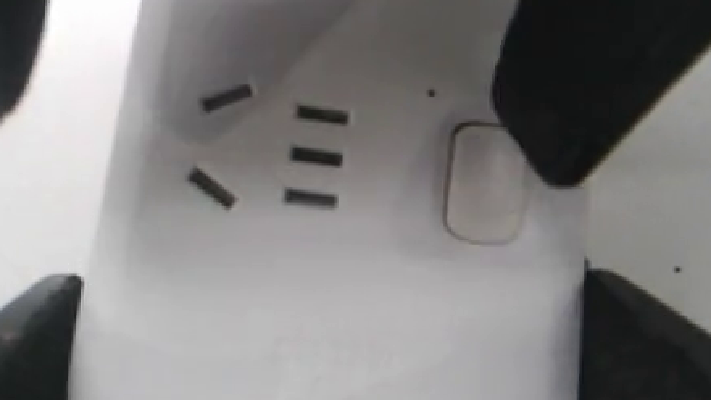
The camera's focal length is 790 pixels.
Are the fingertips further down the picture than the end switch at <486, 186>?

yes

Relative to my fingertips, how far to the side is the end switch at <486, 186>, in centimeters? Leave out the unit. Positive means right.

+2.1

